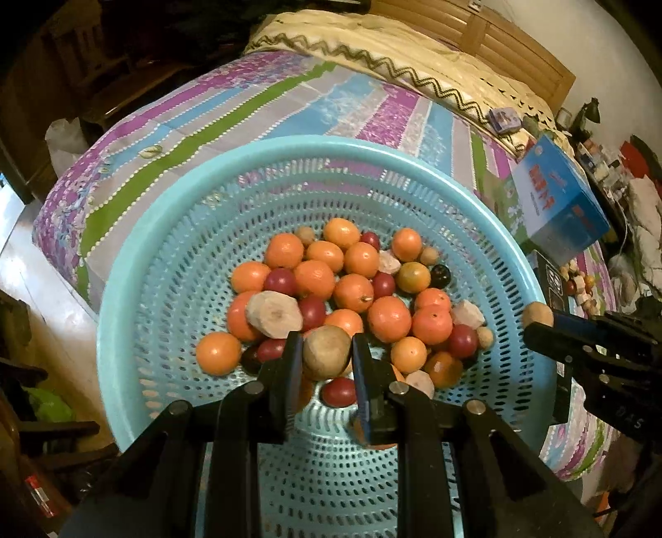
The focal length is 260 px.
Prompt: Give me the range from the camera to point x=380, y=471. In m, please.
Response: 0.172

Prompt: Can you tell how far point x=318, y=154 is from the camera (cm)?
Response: 22.6

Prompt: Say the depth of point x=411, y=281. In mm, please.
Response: 266

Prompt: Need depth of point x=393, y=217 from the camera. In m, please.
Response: 0.277

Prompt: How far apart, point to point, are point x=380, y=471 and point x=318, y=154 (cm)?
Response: 30.0

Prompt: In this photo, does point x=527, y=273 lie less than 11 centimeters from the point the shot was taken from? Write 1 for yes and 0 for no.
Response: 0

